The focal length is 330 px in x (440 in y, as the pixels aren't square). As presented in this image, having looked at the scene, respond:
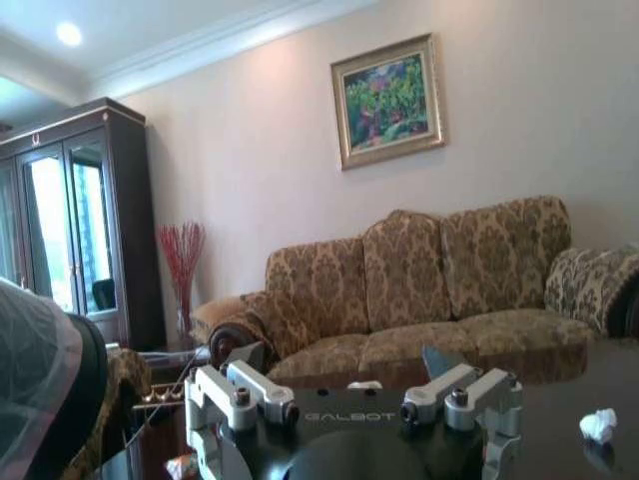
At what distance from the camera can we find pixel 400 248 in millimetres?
2245

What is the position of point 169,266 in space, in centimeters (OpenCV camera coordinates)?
(-130.4, 13.5, 275.2)

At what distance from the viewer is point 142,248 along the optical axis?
9.332 feet

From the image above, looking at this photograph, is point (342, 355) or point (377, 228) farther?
point (377, 228)

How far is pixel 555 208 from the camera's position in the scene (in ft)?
6.581

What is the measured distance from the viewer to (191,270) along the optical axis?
280.8 cm

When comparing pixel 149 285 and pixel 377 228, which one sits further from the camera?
pixel 149 285

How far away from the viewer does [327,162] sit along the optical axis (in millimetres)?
2670

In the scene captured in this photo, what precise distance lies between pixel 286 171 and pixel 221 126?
0.694m

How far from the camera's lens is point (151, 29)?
279.8 centimetres

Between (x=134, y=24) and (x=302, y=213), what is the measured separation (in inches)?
72.60

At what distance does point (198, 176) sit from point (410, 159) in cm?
186.0

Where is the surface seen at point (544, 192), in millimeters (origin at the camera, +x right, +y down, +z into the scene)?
(1584, -282, 2300)

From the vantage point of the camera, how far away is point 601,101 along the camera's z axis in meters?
2.228

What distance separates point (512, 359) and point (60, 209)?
3410mm

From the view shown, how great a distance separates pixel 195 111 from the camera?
295.2cm

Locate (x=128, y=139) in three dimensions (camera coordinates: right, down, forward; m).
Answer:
(-1.697, -0.692, 2.820)

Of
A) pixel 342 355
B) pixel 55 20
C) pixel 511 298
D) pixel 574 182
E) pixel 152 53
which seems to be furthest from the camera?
pixel 152 53

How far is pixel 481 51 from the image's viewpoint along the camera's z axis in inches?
94.74

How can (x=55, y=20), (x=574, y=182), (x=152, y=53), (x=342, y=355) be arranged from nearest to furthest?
(x=342, y=355) → (x=574, y=182) → (x=55, y=20) → (x=152, y=53)

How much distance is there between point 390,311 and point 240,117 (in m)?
1.796

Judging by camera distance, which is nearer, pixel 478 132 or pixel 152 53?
pixel 478 132

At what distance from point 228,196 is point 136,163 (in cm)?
85.7
